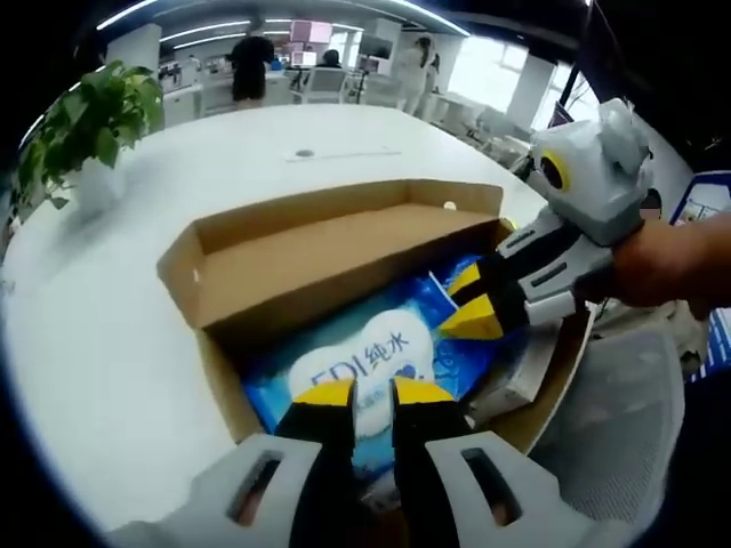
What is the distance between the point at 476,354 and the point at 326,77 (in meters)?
2.678

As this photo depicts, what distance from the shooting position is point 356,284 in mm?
165

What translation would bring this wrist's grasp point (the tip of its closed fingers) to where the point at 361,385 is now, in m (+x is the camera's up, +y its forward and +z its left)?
(-0.025, 0.025, 0.006)

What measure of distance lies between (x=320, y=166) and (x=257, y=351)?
0.377 meters

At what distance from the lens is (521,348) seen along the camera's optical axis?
165 mm

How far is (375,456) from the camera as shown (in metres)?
0.127

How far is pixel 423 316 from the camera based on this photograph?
0.615ft

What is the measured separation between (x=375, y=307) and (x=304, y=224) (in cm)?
14.7

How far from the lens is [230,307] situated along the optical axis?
0.401ft

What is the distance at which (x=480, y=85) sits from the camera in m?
3.499

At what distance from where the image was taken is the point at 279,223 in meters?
0.253

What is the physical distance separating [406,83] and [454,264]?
3293 millimetres

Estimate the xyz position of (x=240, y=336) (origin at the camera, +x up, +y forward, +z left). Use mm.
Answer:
(-39, 129, 83)

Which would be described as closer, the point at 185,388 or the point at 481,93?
the point at 185,388

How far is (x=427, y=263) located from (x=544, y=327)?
4.97 inches

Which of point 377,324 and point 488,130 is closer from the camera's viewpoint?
point 377,324

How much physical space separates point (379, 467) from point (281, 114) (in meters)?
0.924

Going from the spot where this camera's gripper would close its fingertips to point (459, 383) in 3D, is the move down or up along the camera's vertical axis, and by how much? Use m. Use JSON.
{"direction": "down", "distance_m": 0.032}

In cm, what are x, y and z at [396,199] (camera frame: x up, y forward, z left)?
(10.7, 34.0, -3.3)

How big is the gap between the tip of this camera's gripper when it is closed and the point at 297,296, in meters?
0.058

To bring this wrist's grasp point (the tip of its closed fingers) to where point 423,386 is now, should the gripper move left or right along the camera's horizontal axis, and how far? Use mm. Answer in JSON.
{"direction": "right", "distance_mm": 24}

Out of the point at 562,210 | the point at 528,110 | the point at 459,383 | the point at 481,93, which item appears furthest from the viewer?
the point at 481,93

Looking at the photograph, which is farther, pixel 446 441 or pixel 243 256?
pixel 243 256

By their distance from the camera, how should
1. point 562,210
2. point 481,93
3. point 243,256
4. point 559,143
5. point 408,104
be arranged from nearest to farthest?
point 559,143
point 562,210
point 243,256
point 408,104
point 481,93

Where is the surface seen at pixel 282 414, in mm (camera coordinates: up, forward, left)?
(-92, 128, 59)

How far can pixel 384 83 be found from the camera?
233.2 cm

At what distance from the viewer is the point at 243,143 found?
45.6cm
